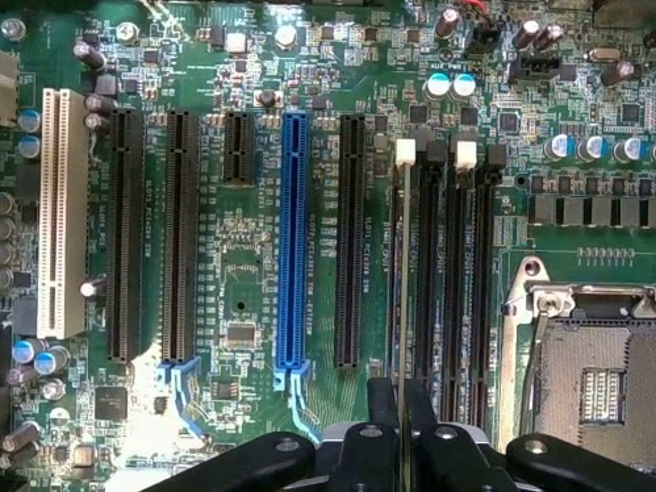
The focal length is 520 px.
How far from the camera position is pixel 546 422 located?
187 millimetres

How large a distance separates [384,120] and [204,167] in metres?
0.07

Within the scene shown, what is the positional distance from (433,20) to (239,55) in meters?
0.07

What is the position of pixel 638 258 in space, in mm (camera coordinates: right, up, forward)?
(116, -5, 186)

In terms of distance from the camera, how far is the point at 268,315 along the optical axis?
0.634 feet

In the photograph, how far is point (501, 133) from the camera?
7.36 inches

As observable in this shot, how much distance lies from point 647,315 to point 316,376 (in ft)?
0.41

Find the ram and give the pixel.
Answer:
(405,311)

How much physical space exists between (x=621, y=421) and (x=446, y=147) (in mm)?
121

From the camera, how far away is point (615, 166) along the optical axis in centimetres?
18.5

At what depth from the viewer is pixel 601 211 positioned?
181mm

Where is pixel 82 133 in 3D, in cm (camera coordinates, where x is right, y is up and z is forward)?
(-8.7, 4.0, 18.7)

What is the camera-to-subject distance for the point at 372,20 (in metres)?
0.19

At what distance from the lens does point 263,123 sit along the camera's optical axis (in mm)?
191

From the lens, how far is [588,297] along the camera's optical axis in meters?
0.19

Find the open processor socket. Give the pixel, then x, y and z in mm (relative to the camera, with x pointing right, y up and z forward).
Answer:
(608, 390), at (104, -54, 186)
